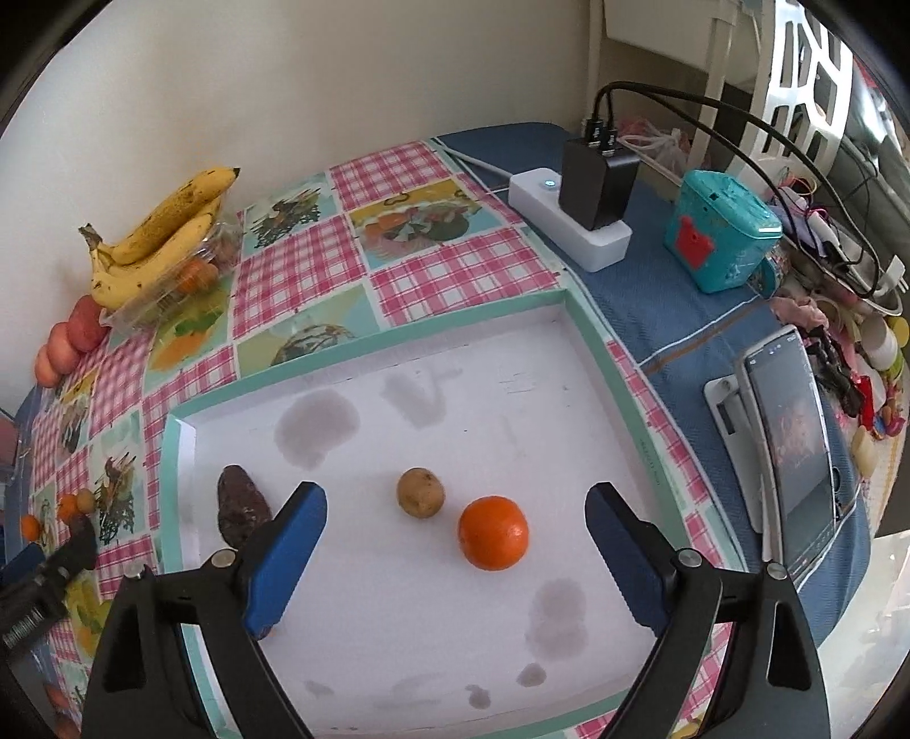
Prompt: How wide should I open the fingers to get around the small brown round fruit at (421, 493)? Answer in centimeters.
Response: 2.4 centimeters

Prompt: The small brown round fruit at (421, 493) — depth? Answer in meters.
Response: 0.165 meters

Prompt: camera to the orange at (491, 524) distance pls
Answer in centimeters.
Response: 14.5 centimeters

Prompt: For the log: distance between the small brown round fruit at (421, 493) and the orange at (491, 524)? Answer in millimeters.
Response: 39 millimeters

